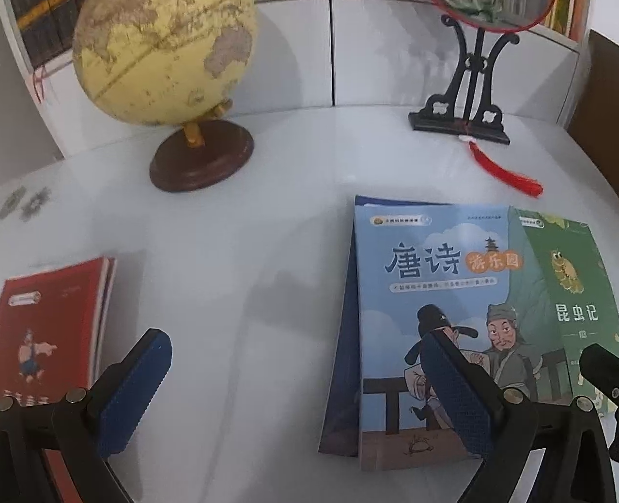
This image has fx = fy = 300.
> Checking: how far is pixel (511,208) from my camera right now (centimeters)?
roughly 24.7cm
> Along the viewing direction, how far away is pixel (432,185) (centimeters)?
roughly 30.1cm
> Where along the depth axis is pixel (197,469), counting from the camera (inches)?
roughly 6.0in
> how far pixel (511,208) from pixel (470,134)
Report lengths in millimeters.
roughly 162mm
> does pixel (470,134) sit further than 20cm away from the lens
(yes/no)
yes
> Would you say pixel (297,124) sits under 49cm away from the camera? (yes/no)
yes
